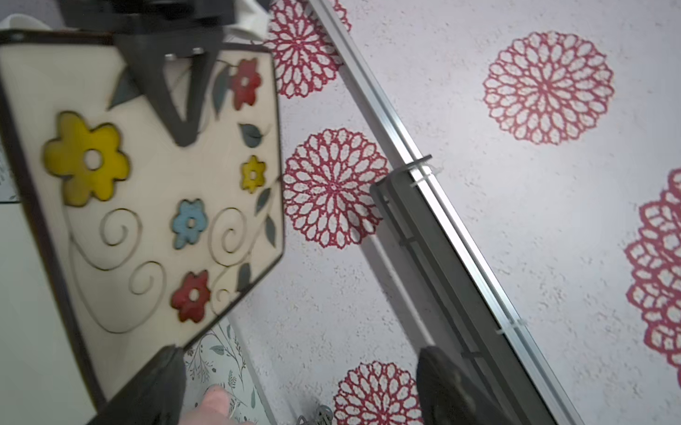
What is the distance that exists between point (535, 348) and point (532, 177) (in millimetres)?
234

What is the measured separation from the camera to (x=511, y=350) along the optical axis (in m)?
0.505

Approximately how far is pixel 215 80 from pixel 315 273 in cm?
41.8

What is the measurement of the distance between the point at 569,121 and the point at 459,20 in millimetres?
229

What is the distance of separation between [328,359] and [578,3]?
0.680 m

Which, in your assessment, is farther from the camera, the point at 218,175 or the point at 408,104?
the point at 408,104

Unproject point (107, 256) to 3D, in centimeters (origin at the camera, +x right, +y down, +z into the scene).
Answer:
(-14.1, 2.5, 17.4)

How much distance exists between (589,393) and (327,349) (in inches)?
15.14

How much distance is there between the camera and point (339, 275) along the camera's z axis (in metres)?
0.582

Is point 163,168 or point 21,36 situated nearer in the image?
point 21,36

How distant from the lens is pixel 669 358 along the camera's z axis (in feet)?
1.627

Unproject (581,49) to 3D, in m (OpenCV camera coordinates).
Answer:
(0.362, -0.236, 0.507)

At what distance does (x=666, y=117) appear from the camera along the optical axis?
1.606 ft

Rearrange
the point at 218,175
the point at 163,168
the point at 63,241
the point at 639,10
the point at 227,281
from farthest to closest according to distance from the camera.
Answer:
1. the point at 639,10
2. the point at 227,281
3. the point at 218,175
4. the point at 163,168
5. the point at 63,241

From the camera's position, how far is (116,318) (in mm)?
185

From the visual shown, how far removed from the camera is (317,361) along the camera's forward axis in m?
0.590

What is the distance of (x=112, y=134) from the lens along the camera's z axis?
164 mm

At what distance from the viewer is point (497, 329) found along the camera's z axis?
505mm

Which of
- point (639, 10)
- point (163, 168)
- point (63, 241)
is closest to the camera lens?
point (63, 241)

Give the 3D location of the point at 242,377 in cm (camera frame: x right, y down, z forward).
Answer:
(-16.7, 25.8, 52.9)

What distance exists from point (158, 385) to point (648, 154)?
0.645 m

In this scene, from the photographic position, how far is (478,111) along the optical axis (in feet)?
1.751

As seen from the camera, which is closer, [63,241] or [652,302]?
[63,241]
